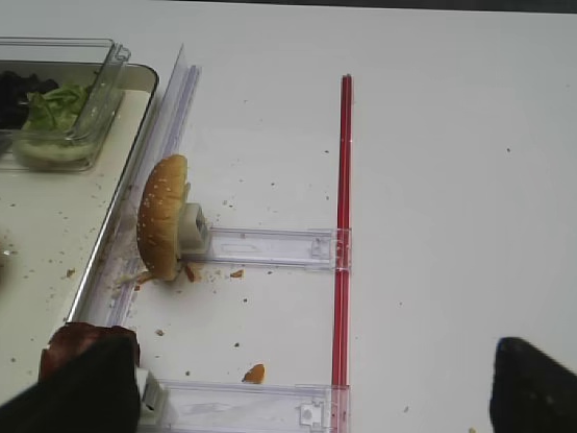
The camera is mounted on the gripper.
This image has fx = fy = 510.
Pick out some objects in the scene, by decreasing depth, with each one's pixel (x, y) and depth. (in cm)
- green lettuce: [58, 110]; 47.6 cm
- clear plastic rail: [311, 249]; 41.2 cm
- bread bun: [165, 192]; 34.2 cm

